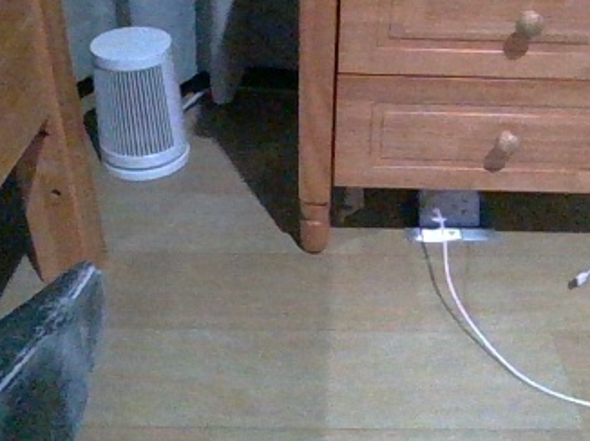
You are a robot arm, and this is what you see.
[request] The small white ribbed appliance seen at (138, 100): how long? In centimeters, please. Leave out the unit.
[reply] 20.9
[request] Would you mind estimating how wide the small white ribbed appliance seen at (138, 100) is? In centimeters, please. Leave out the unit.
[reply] 11.1
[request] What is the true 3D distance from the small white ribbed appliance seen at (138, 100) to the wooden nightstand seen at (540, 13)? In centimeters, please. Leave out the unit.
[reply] 52.7
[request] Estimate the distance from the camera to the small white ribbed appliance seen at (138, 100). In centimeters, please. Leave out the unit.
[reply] 96.0
